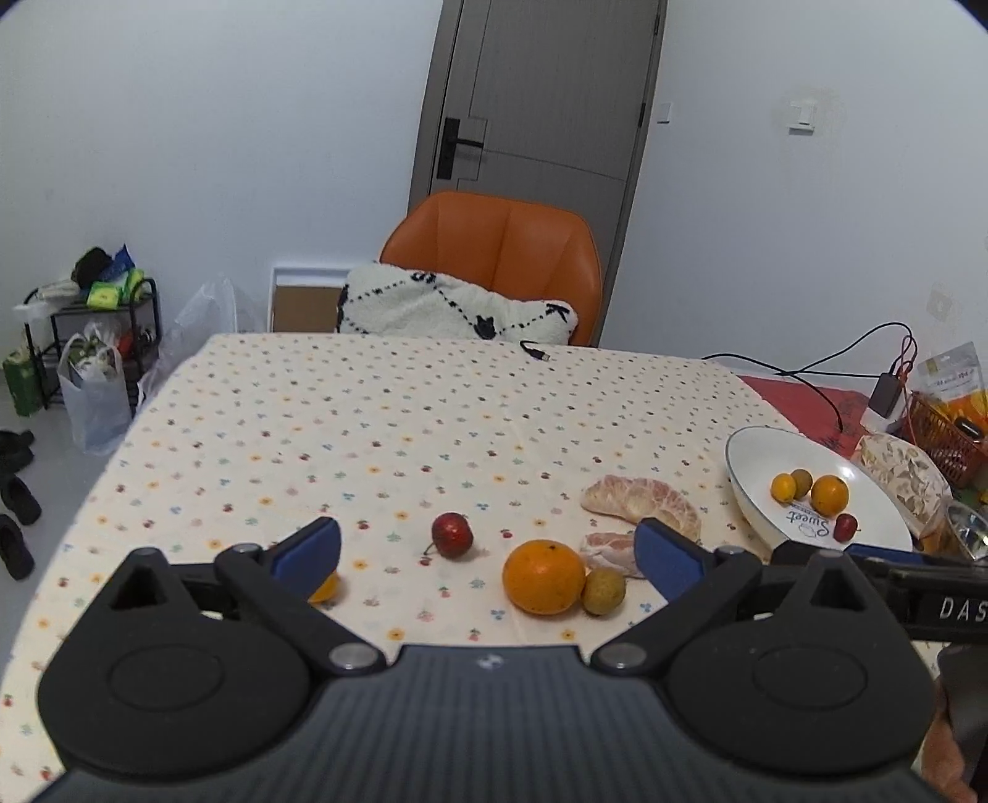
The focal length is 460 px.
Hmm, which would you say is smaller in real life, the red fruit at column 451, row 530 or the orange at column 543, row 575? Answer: red fruit
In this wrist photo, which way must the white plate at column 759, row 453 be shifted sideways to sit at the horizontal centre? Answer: left
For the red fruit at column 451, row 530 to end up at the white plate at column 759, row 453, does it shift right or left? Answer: right
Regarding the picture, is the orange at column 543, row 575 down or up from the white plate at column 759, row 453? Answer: down
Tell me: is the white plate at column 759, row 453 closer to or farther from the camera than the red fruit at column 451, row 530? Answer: farther
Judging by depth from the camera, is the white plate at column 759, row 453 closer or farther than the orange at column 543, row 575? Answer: farther
